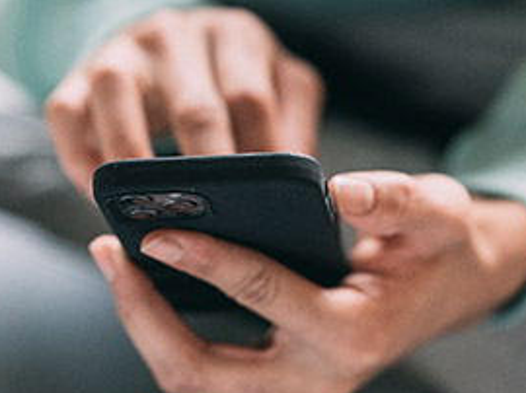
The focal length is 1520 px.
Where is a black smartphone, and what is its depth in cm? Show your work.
Location: (225, 213)
Opposite edges: (96, 201), (338, 226)
Apparent span = √((338 - 96)² + (226 - 201)²) = 243 px
Real span ≈ 7.6 cm
Depth = focal length × real span / apparent span = 1520 × 7.6 / 243 = 47.5 cm
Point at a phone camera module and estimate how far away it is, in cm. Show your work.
Location: (160, 207)
Opposite edges: (119, 207), (205, 205)
Apparent span = √((205 - 119)² + (207 - 205)²) = 86 px
Real span ≈ 2.7 cm
Depth = focal length × real span / apparent span = 1520 × 2.7 / 86 = 47.7 cm
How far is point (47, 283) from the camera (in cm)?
64.6
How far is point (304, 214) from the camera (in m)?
0.483
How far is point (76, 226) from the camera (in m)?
0.682
